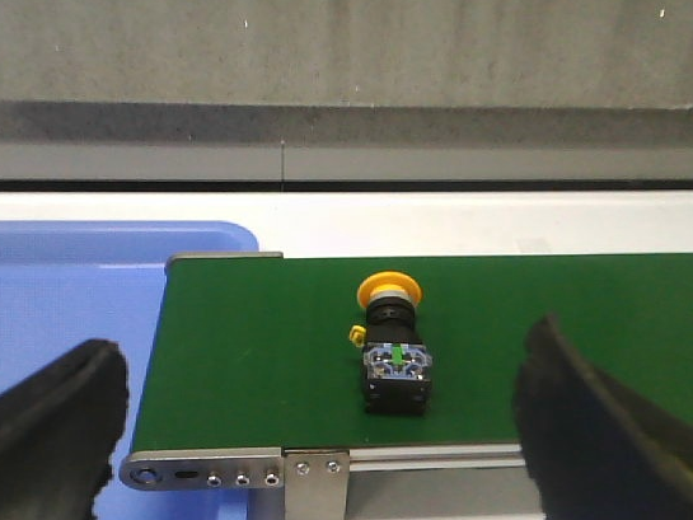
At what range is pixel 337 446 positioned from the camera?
322 mm

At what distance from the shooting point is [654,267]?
440mm

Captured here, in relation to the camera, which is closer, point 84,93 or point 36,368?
point 36,368

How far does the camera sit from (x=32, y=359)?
1.423ft

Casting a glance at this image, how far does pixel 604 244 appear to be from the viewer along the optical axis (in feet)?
1.868

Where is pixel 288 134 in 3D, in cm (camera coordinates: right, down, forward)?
(-5.4, -11.6, 57.1)

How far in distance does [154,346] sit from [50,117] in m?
0.287

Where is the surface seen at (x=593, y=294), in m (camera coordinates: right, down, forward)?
(0.162, 0.022, 0.417)

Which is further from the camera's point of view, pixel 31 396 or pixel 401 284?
pixel 401 284

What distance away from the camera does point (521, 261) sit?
1.444 feet

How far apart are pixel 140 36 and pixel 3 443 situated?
558 mm

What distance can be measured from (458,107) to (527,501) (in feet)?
1.107

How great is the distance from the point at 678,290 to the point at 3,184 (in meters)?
0.576

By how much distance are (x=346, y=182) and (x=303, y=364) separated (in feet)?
0.942

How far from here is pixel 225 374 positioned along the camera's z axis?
1.159 ft

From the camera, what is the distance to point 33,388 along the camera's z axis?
3.43 inches

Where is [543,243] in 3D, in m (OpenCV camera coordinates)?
(0.178, -0.015, 0.569)

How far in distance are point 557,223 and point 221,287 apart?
0.340 m

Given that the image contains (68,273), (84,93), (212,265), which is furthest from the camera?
(84,93)

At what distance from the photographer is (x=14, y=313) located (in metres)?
0.465

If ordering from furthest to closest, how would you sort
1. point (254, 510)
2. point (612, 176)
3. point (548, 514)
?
point (612, 176), point (254, 510), point (548, 514)

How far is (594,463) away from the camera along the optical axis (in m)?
0.088

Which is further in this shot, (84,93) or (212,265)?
(84,93)
